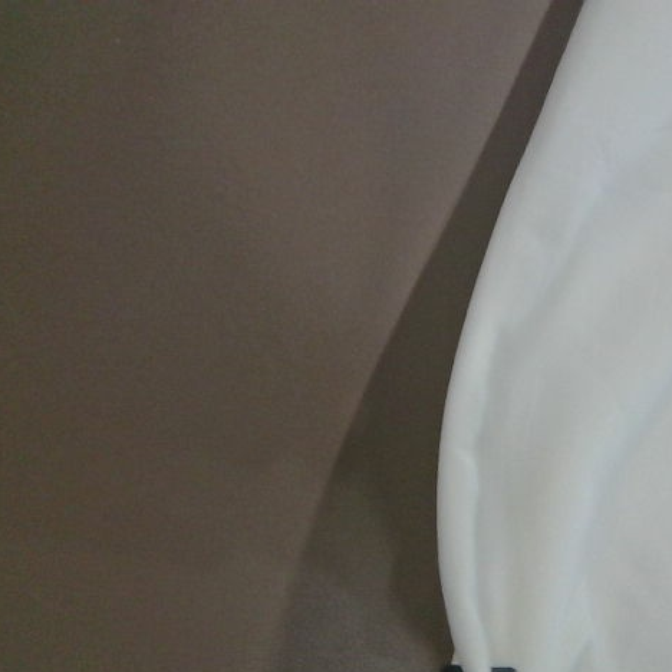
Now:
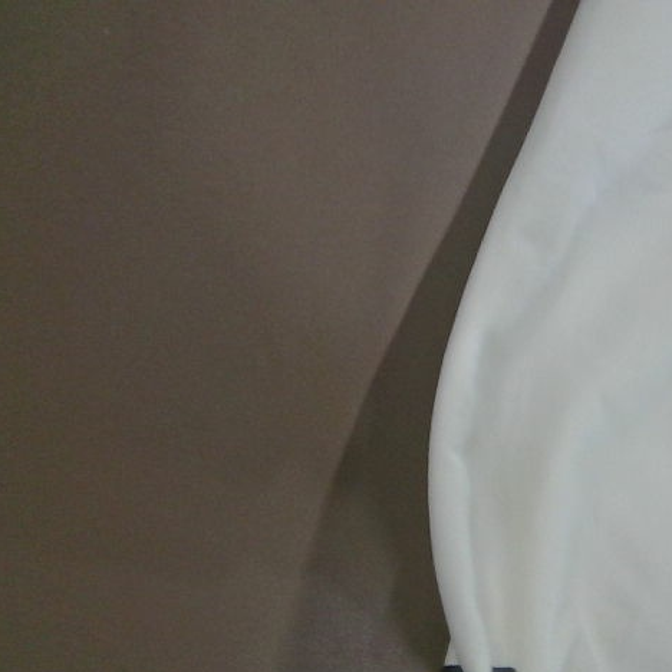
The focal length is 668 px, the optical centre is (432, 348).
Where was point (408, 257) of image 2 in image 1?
[406, 257]
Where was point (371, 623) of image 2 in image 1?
[368, 617]
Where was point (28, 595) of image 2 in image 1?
[34, 582]
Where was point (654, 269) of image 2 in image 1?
[650, 268]
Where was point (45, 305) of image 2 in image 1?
[55, 302]
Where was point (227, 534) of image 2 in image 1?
[228, 527]
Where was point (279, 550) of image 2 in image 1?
[278, 543]
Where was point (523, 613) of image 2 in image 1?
[517, 607]
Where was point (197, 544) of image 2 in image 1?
[198, 536]
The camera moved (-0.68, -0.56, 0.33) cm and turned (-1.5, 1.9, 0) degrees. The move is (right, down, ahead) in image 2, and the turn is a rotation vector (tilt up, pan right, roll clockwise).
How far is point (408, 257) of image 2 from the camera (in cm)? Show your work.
Match in image 1: (406, 257)
Lens distortion: small
Without the rotation = (406, 257) rotated by (1.5, -1.9, 0) degrees = (384, 239)
Shift in x = 384 - 408 = -24 px
Pixels from centre = 384 - 432 = -48 px
Depth = (focal length × move right - pixels from centre × move ahead) / shift = (668 × (-0.68) - (-48) × 0.33) / (-24) = (-454.24 - (-15.84)) / (-24) = -438.4 / (-24) = 18.3 cm
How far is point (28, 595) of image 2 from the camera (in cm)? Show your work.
Match in image 1: (34, 582)
Lens distortion: small
Without the rotation = (34, 582) rotated by (1.5, -1.9, 0) degrees = (7, 567)
Shift in y = 567 - 595 = -28 px
Pixels from centre = 567 - 348 = 219 px
Depth = (focal length × move down - pixels from centre × move ahead) / shift = (668 × (-0.56) - 219 × 0.33) / (-28) = (-374.08 - 72.27) / (-28) = -446.35 / (-28) = 15.9 cm
